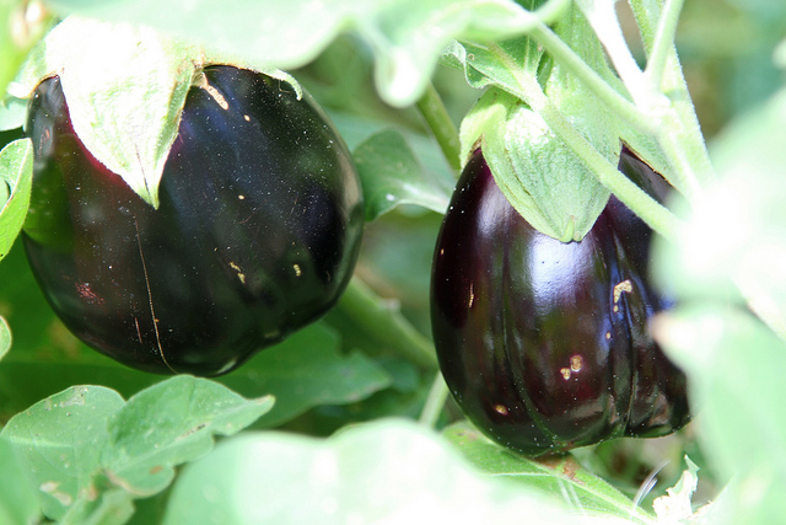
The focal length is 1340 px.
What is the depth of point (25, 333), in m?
0.615
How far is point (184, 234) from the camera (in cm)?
44.7
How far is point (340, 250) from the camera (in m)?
0.491
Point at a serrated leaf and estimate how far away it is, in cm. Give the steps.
Pixel: (172, 429)
Opposite edges: (105, 465), (269, 396)
Size in the image = √((269 - 105)² + (465 - 396)²) = 178 px
True size ≈ 5.5 cm
Distance = focal length × true size / size in the image = 1340 × 5.5 / 178 = 41.4 cm
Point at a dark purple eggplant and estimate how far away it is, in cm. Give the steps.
Pixel: (203, 229)
Opposite edges: (31, 266), (360, 192)
Size in the image = √((360 - 31)² + (266 - 192)²) = 337 px
True size ≈ 11.6 cm
Distance = focal length × true size / size in the image = 1340 × 11.6 / 337 = 46.1 cm
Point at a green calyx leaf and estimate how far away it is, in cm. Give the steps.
Pixel: (122, 90)
Opposite edges: (36, 48), (301, 92)
Size in the image = √((301 - 36)² + (92 - 48)²) = 269 px
True size ≈ 8.8 cm
Distance = focal length × true size / size in the image = 1340 × 8.8 / 269 = 43.8 cm
